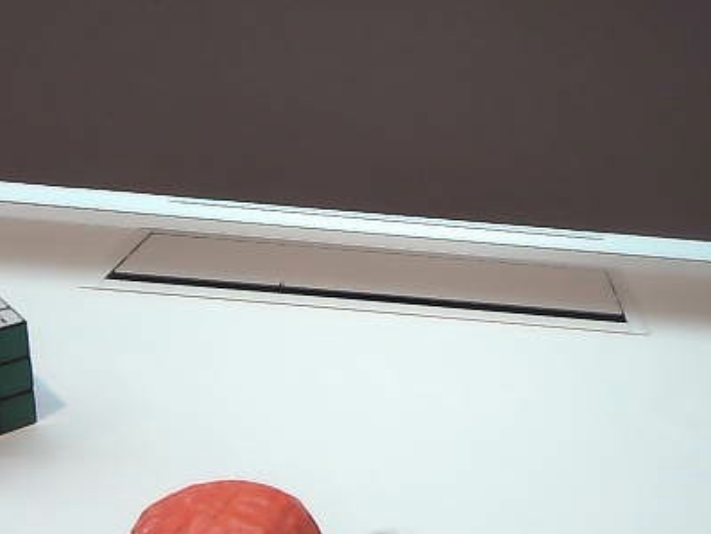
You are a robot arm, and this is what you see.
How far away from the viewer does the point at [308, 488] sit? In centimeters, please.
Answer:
38.9 cm, roughly.
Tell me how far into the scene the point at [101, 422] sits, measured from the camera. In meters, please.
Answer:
The point at [101, 422] sits about 0.436 m away.
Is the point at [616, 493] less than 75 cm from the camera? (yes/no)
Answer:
Yes.
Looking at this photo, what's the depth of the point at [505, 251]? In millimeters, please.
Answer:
That's 671 mm.
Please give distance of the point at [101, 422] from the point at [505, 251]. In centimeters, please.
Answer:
Close to 35.8 cm.
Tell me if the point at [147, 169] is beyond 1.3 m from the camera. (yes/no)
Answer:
No.
